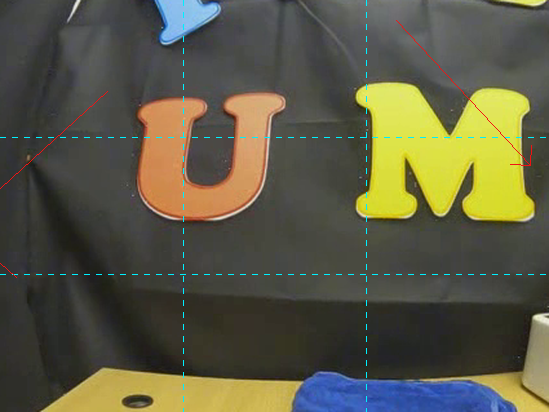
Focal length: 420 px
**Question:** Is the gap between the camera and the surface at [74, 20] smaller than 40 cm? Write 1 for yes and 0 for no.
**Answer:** 0

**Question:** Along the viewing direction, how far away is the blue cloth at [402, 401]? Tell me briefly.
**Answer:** 50.8 cm, roughly.

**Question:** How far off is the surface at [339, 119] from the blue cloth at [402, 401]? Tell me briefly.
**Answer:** Straight line: 55.6 cm.

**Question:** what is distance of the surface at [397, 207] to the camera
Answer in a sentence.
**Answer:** I'd estimate 68.3 cm.

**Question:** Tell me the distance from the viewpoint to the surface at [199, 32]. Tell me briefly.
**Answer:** Around 87.0 cm.

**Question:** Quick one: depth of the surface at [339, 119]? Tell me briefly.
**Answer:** Somewhere near 74.5 cm.

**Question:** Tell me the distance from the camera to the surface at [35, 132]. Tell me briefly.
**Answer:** Roughly 83.1 cm.

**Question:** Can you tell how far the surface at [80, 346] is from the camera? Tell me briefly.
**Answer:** Around 76.0 cm.

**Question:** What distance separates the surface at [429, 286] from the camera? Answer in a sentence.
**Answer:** It's about 63.9 cm away.

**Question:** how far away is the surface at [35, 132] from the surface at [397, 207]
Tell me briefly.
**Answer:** Somewhere around 80.2 cm.

